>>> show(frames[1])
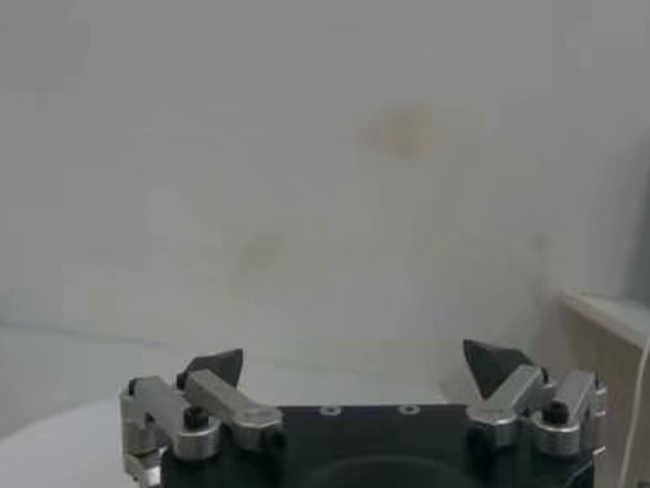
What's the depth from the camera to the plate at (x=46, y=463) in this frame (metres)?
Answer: 0.415 meters
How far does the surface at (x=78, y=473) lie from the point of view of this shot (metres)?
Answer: 0.418 meters
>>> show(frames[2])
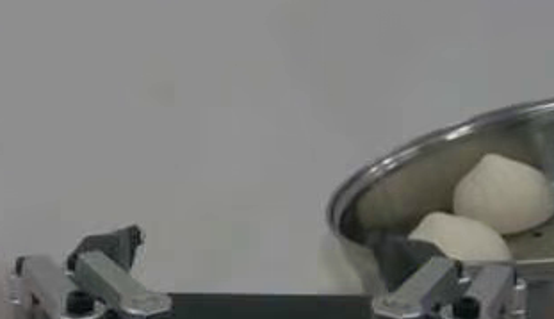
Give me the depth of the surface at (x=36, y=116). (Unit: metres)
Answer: 0.677 meters
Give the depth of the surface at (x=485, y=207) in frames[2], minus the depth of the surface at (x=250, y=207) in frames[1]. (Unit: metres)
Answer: -0.212 meters
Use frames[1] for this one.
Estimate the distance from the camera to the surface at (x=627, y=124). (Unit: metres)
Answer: 0.696 meters
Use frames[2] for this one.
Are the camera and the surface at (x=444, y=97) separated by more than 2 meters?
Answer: nope
